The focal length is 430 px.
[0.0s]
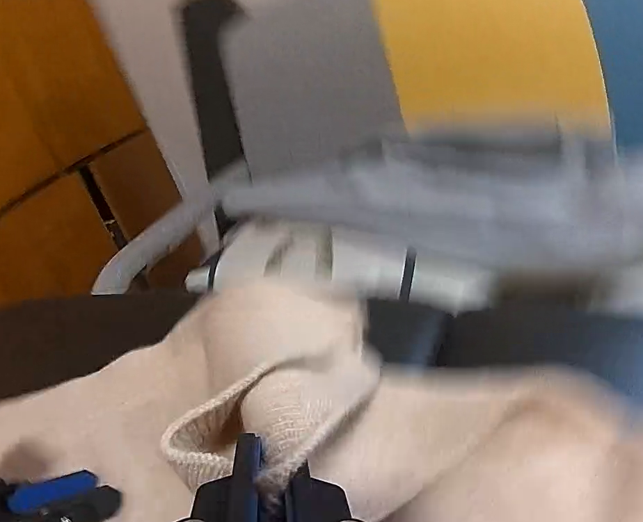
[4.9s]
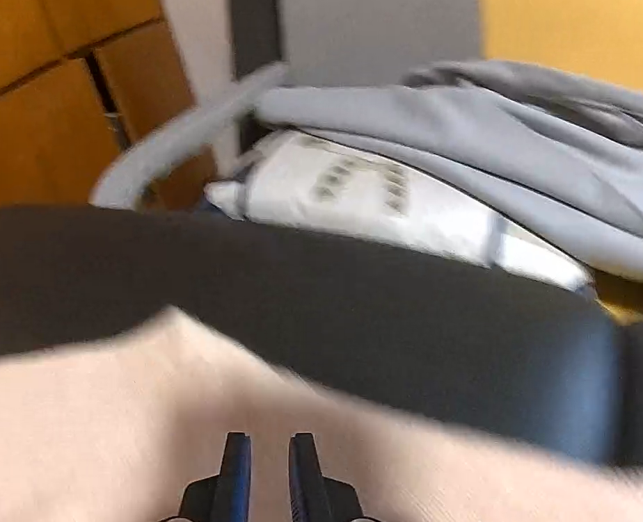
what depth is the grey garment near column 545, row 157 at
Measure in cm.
44.3 centimetres
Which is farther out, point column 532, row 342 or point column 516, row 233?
Point column 516, row 233
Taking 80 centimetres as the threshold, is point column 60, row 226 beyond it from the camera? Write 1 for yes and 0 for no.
0
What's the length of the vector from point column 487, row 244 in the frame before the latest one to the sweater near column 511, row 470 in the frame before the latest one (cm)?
40.0 centimetres
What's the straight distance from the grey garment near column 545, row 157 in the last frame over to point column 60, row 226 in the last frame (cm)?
54.0 centimetres
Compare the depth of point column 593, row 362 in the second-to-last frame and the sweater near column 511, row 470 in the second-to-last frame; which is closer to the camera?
The sweater near column 511, row 470 in the second-to-last frame
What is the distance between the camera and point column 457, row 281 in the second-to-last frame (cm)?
53.3 centimetres
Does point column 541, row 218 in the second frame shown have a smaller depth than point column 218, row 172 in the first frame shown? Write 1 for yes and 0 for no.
1
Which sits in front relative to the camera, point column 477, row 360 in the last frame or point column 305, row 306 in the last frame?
Point column 477, row 360 in the last frame
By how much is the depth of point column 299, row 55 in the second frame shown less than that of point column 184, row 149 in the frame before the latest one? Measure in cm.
60.4 centimetres
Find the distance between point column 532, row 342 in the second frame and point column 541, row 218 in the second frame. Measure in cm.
28.1 centimetres
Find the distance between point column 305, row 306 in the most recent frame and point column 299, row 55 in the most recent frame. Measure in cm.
68.2 centimetres
